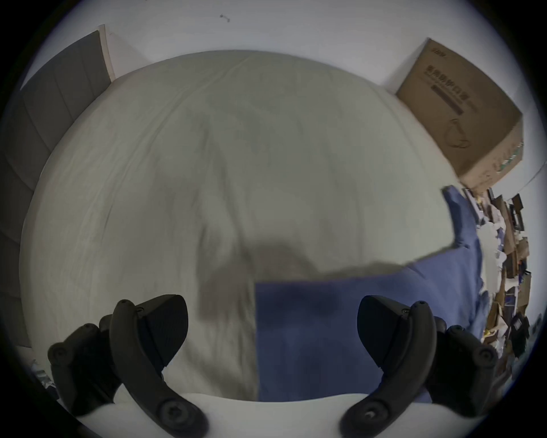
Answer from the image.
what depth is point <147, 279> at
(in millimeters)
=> 99 millimetres.
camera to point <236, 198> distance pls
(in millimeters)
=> 138 millimetres.
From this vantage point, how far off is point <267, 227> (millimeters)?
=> 132 millimetres.
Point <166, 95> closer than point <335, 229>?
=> No.
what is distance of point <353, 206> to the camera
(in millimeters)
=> 156 millimetres.
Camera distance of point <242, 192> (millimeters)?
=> 142 millimetres.
